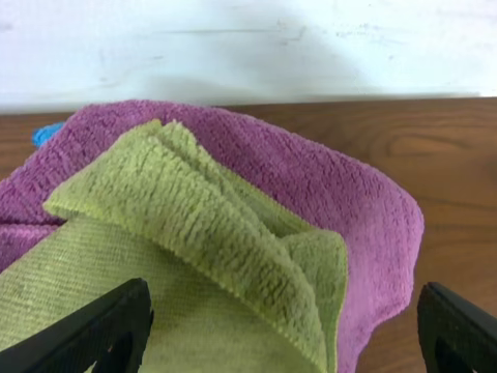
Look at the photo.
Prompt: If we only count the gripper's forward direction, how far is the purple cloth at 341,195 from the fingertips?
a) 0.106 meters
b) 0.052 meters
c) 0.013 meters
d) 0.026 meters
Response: a

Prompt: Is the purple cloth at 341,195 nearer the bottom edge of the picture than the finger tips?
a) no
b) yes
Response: a

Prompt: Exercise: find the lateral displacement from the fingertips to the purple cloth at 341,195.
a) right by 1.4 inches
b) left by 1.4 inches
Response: a

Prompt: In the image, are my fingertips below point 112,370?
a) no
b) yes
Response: a

